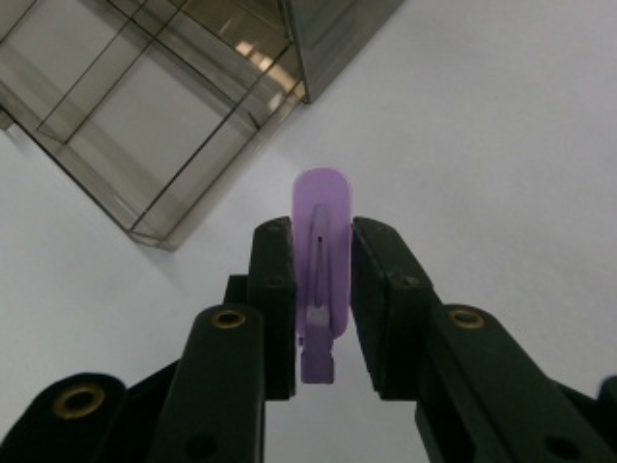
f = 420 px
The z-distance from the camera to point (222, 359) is 6.0 centimeters.
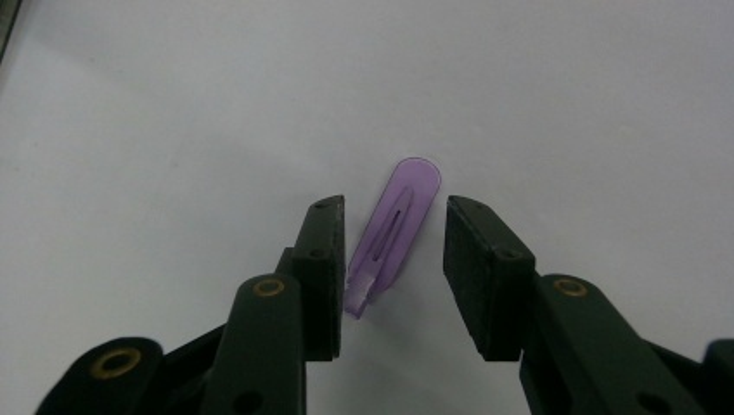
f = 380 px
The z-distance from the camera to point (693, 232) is 11.3 centimeters.
